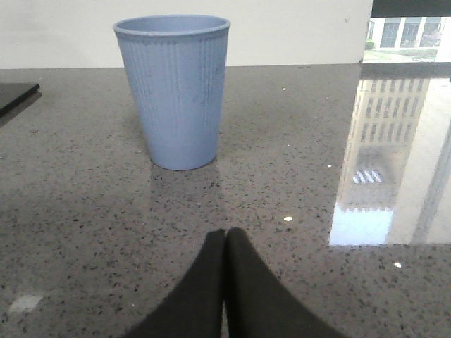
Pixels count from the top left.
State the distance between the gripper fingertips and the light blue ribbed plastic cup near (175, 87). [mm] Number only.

145

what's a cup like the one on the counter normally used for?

It's normally used for holding drinks.

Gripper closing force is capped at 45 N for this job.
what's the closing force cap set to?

45 N

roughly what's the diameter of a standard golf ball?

about 43 mm

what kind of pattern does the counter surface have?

fine light and dark speckles

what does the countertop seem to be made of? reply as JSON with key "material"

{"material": "polished stone, likely granite"}

